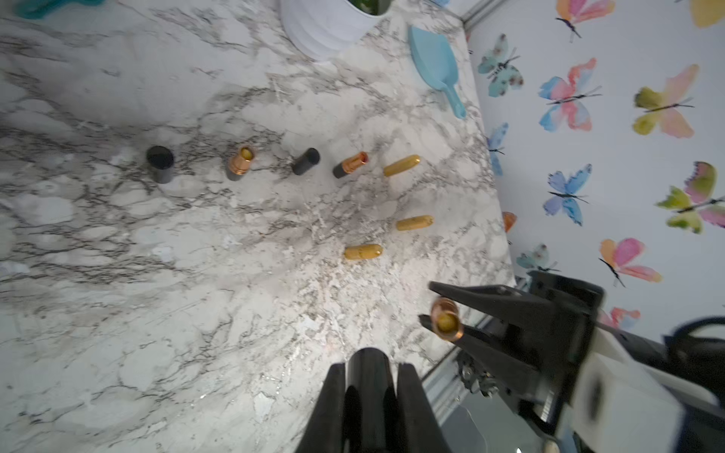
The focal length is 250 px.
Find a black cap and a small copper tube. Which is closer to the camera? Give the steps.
Black cap: pixel (308, 159), depth ≈ 30.8 cm
Small copper tube: pixel (444, 310), depth ≈ 17.2 cm
Compare the depths: 17.2 < 30.8
Closer to the camera: small copper tube
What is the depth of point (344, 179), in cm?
39.5
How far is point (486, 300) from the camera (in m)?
0.18
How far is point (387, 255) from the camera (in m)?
0.43
